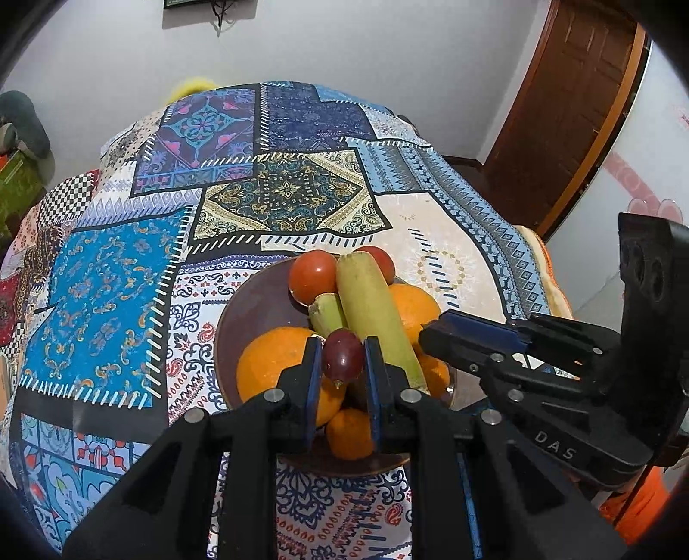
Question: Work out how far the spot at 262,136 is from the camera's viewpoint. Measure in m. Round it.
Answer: Looks like 0.37 m.

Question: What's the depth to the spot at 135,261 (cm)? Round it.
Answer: Roughly 22 cm from the viewpoint.

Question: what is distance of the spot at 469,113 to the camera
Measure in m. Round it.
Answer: The depth is 1.51 m.

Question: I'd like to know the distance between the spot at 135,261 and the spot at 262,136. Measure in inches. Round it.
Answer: Approximately 11 in.

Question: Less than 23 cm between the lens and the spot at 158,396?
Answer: yes

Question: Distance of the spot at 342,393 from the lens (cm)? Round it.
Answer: 15 cm.

